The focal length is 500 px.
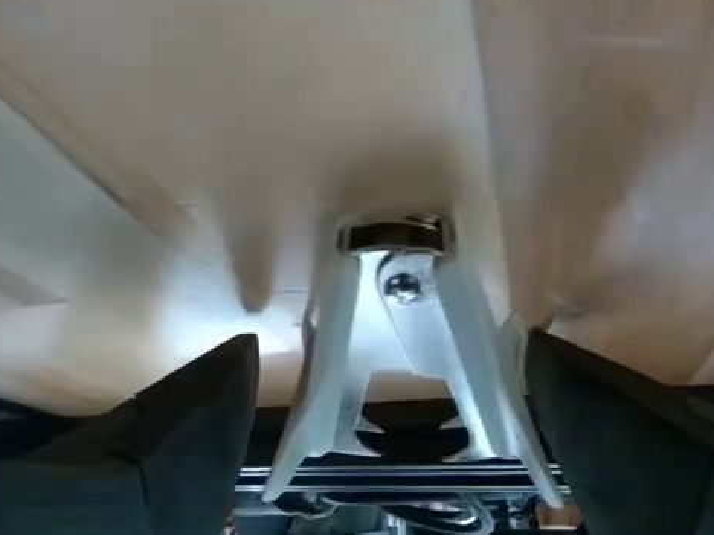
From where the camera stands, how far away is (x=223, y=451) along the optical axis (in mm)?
84

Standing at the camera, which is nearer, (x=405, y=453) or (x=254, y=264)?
(x=254, y=264)

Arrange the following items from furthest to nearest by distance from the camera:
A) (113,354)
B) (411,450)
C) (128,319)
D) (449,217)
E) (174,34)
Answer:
(411,450) > (113,354) > (128,319) > (449,217) > (174,34)

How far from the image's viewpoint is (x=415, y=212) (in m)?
0.070

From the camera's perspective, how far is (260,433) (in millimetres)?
171

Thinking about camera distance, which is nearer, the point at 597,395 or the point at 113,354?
the point at 597,395

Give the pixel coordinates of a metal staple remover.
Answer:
(391,343)

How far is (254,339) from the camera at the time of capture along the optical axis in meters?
0.102

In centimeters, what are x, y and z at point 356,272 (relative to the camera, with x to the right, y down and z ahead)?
(0.0, 0.1, 7.7)

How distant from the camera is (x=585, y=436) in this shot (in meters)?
0.085

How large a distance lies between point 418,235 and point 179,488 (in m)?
0.049

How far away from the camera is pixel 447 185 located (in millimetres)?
64

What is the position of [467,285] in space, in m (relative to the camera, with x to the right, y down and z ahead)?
(0.017, 0.003, 0.076)

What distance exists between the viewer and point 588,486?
0.277 feet

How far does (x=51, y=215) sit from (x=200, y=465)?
0.043 metres

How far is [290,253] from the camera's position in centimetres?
8.0

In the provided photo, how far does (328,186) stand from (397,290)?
2.4 cm

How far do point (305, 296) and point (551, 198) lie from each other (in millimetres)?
47
